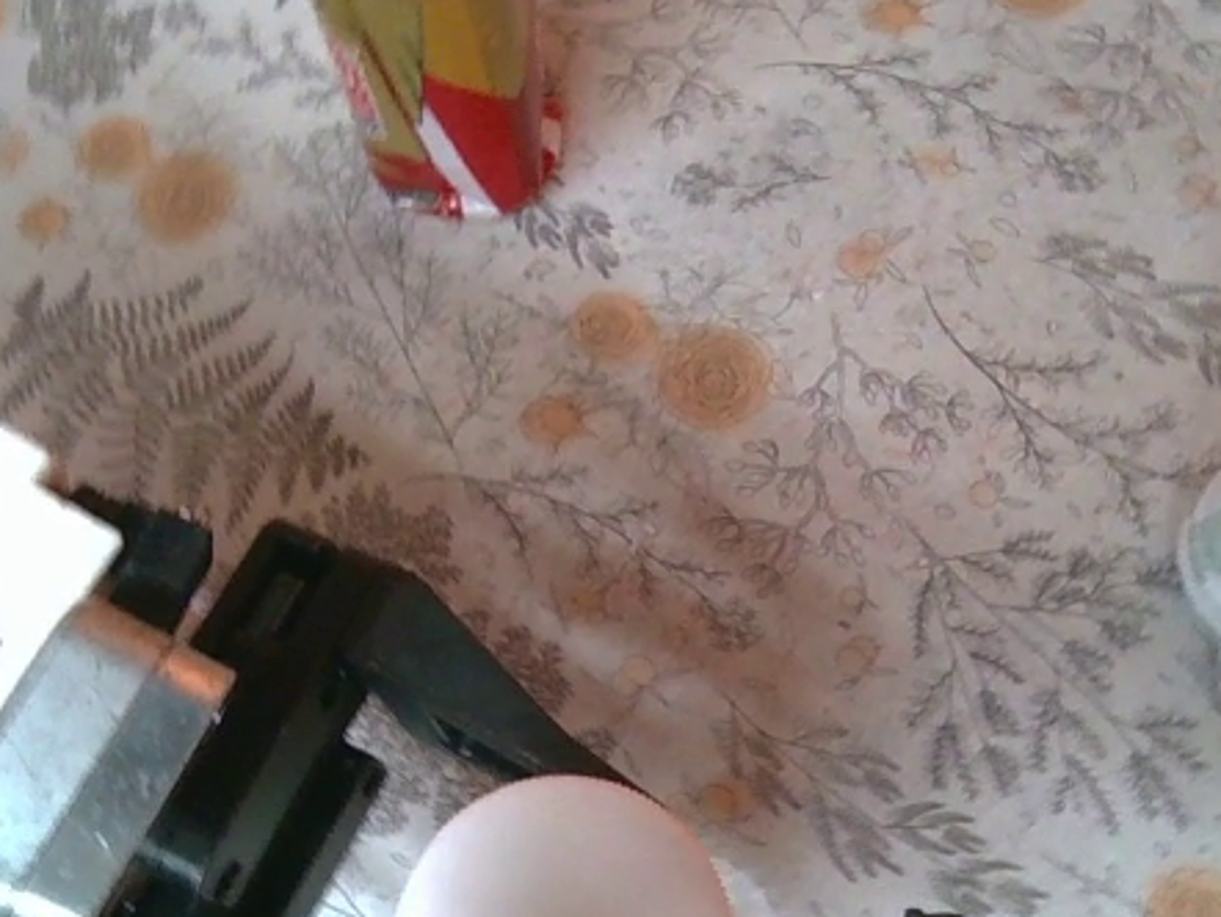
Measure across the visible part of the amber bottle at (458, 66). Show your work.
True size ≈ 6.0 cm
Opposite edges: (347, 91), (536, 50)
Apparent size = sqrt((536 - 347)^2 + (91 - 50)^2) = 193 px
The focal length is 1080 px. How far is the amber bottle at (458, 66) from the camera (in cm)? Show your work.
Depth = focal length * true size / apparent size = 1080 * 6.0 / 193 = 33.6 cm
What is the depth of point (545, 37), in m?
0.411
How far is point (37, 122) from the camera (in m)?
0.425
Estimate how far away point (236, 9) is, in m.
0.430
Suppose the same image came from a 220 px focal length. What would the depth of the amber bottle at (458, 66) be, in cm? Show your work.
Depth = focal length * true size / apparent size = 220 * 6.0 / 193 = 6.8 cm
